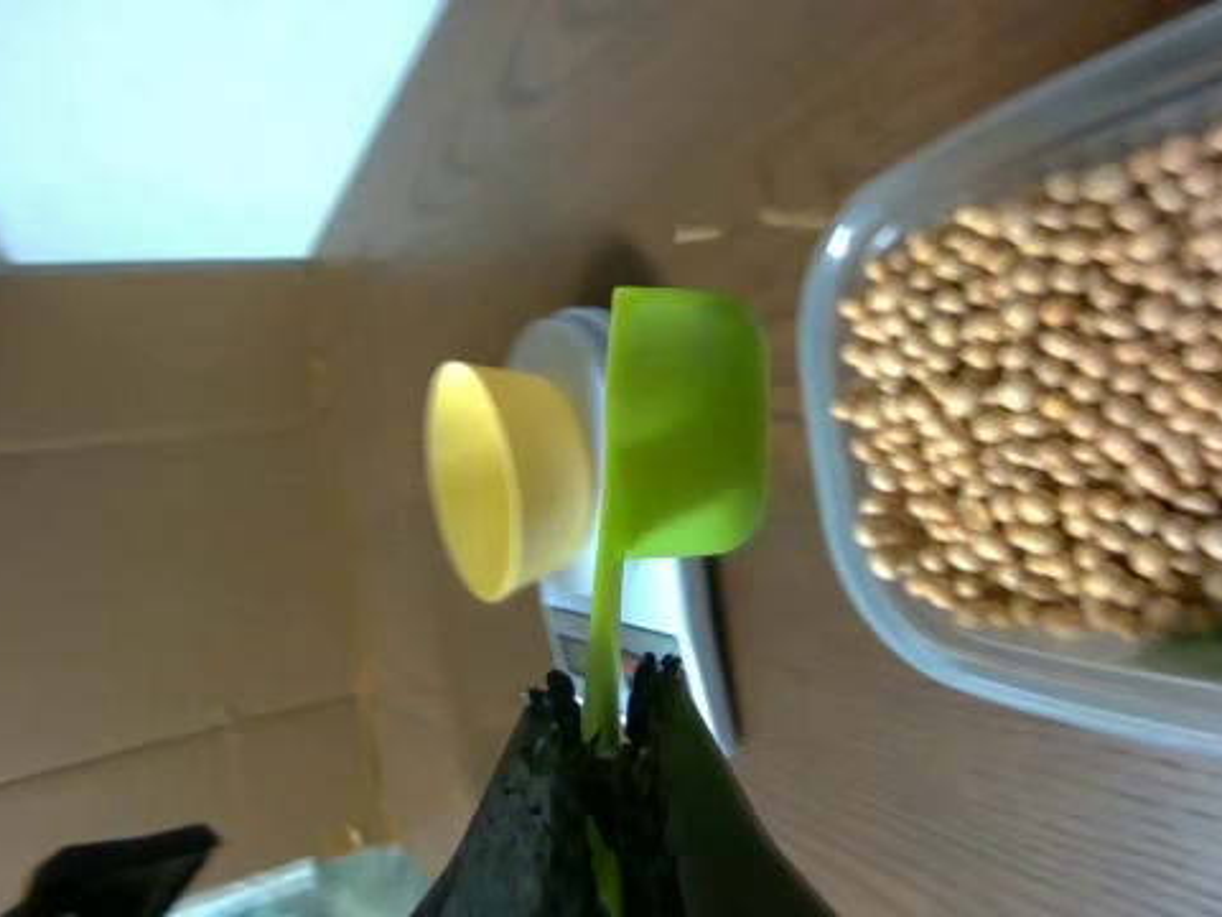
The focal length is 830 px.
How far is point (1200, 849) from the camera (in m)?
0.21
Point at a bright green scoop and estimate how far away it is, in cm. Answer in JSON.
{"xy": [688, 380], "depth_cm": 11.2}
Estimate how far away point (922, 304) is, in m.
0.19
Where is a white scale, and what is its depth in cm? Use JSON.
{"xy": [558, 352], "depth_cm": 40.5}
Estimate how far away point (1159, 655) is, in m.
0.15
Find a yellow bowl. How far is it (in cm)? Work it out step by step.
Position in the image: (502, 429)
Edge pixels: (493, 370), (528, 581)
Size in pixels = √((528 − 493)² + (581 − 370)²) = 214 px
Physical size ≈ 9.8 cm
Distance = focal length × physical size ÷ size in pixels = 830 × 9.8 ÷ 214 = 38.0 cm
